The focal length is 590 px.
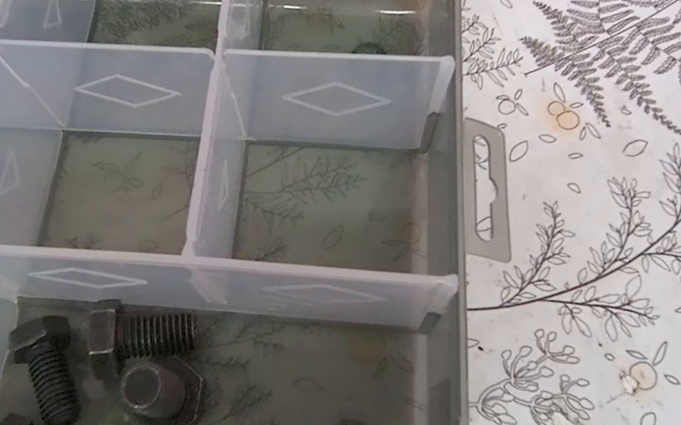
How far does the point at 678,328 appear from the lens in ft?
0.686

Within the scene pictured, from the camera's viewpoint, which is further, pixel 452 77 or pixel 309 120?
pixel 309 120

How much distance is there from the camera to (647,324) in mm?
209

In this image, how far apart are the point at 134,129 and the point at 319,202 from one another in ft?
0.257

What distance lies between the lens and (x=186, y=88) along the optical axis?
0.199 metres

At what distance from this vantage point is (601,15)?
257mm

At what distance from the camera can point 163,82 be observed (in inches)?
7.76

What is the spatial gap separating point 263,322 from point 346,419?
43 millimetres

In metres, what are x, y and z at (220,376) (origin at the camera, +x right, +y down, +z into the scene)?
(-0.042, 0.054, 0.202)

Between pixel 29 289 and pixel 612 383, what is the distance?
0.658 feet

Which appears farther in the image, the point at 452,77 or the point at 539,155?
the point at 539,155

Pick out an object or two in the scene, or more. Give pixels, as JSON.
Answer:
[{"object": "grey organiser box", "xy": [446, 217]}]

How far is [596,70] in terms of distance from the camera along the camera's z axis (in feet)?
0.810

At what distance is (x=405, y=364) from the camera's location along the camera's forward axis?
203 millimetres

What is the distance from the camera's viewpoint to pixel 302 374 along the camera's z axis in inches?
7.96

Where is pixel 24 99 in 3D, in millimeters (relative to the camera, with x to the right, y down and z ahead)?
(-110, -36, 201)

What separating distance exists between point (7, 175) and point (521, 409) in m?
0.188

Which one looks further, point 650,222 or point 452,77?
point 650,222
